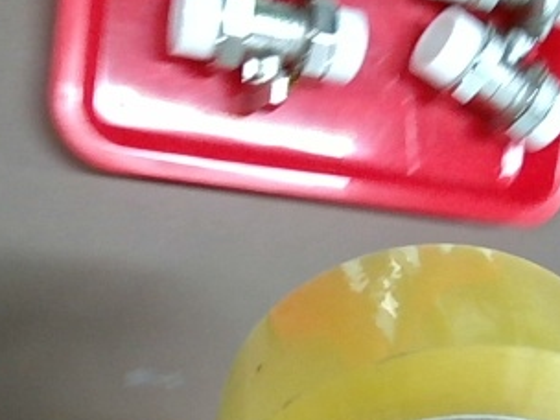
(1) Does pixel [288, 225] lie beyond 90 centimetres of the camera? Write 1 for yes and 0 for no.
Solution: 0
